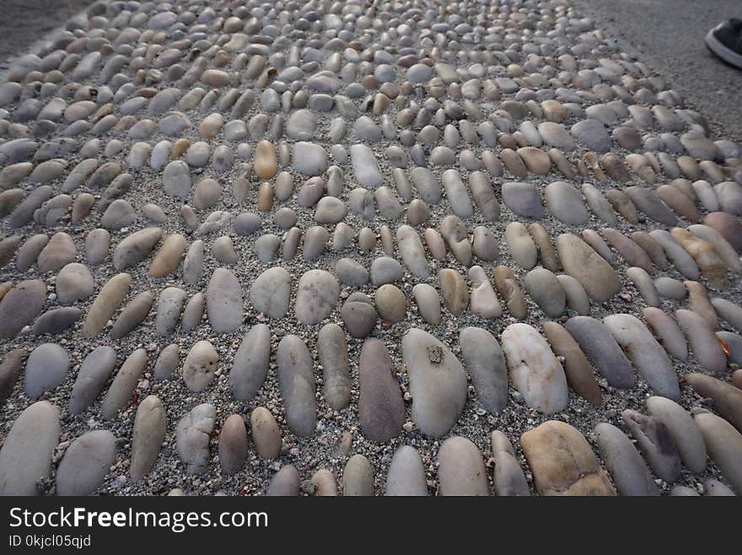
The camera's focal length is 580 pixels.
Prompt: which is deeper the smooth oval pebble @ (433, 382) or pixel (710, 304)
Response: pixel (710, 304)

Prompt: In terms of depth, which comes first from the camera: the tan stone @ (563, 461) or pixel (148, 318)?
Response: tan stone @ (563, 461)

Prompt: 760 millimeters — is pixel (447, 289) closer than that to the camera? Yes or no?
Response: yes

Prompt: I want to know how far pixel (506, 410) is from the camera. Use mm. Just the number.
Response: 345

